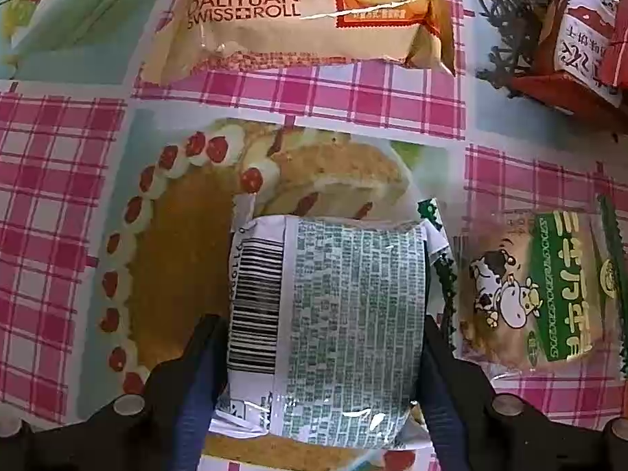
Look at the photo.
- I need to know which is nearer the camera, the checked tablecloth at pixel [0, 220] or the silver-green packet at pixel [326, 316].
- the silver-green packet
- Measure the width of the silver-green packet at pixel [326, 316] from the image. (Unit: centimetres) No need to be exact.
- 5 centimetres
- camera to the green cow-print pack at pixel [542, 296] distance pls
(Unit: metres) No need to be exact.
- 0.11 metres
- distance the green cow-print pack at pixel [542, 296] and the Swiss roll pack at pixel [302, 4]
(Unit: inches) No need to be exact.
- 4 inches
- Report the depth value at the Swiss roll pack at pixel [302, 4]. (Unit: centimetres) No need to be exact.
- 11 centimetres
